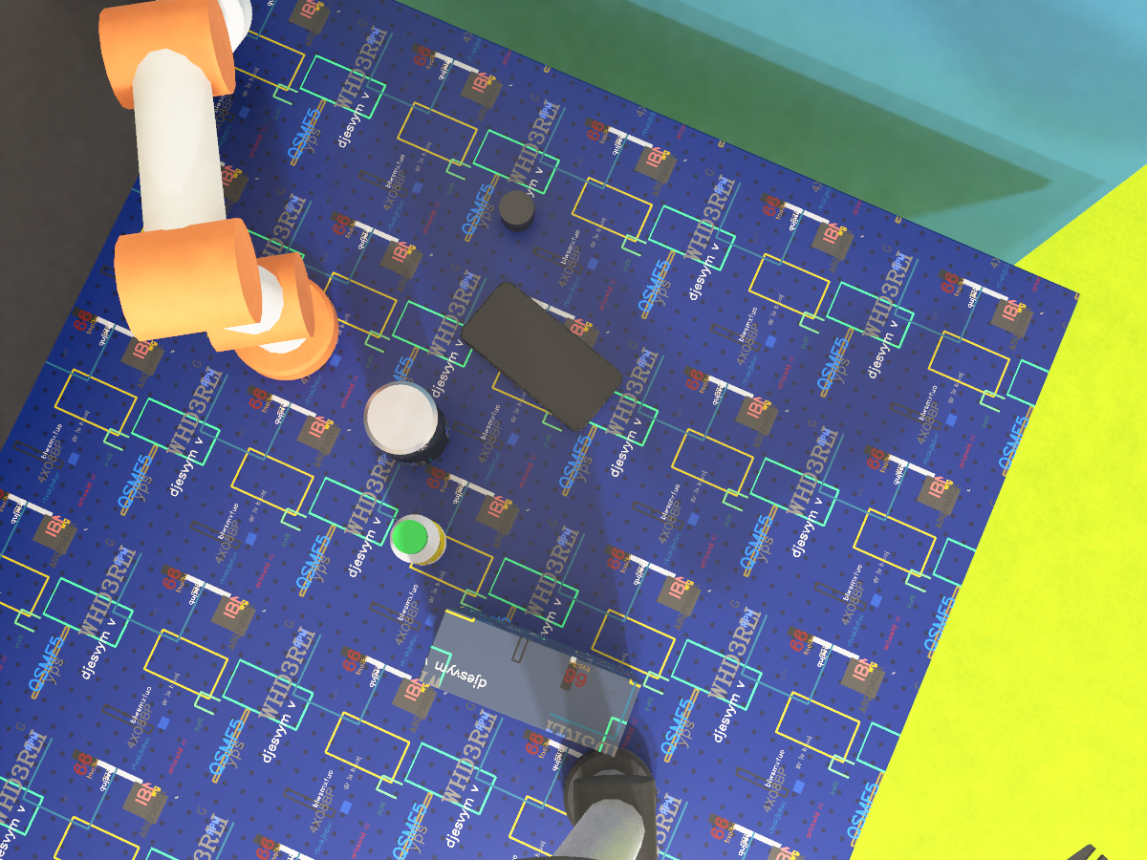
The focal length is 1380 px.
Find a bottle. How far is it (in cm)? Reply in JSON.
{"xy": [418, 540], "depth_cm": 121.1}
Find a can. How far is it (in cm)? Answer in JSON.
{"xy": [406, 423], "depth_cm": 121.7}
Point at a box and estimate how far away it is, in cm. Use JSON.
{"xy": [531, 678], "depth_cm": 110.4}
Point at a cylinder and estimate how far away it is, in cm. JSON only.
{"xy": [516, 210], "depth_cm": 133.8}
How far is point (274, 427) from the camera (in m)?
1.339
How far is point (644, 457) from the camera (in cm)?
133.5
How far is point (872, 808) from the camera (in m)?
2.177
